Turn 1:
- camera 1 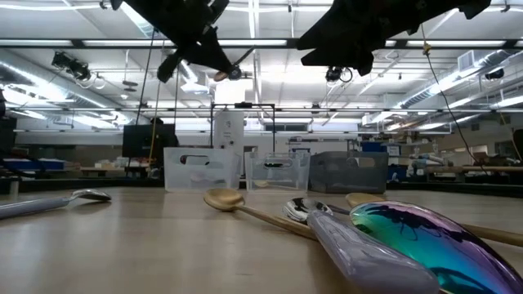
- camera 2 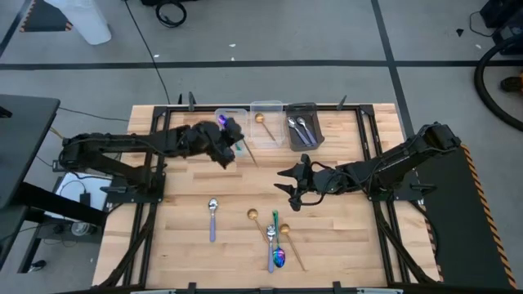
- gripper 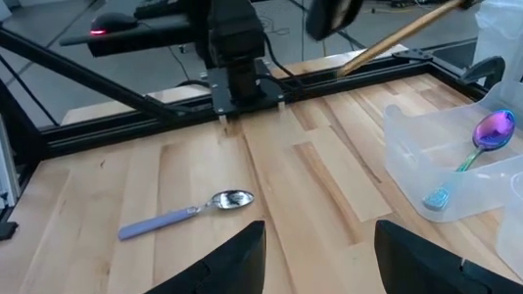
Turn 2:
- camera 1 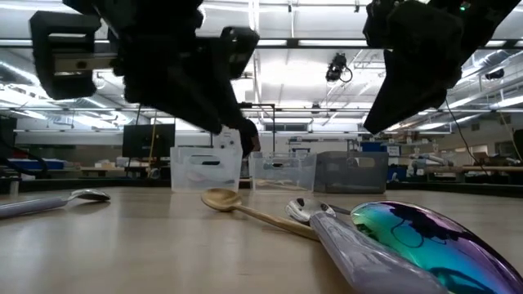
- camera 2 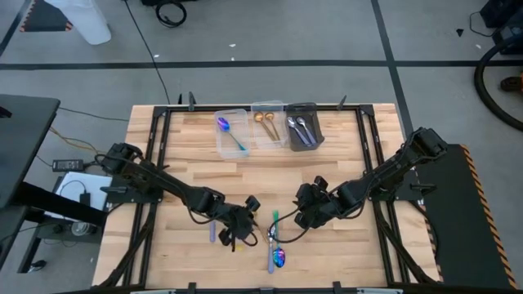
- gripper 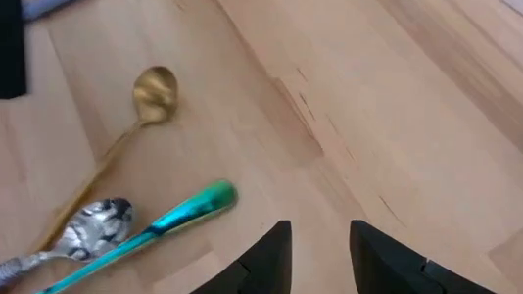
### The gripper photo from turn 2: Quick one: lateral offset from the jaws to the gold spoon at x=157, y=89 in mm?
left 107

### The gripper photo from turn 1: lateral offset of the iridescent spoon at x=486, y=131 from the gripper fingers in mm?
right 235

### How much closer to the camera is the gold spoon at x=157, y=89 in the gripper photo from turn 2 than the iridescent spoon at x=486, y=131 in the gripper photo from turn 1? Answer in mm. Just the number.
188

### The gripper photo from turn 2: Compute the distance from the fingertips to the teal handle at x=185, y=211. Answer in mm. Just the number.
113

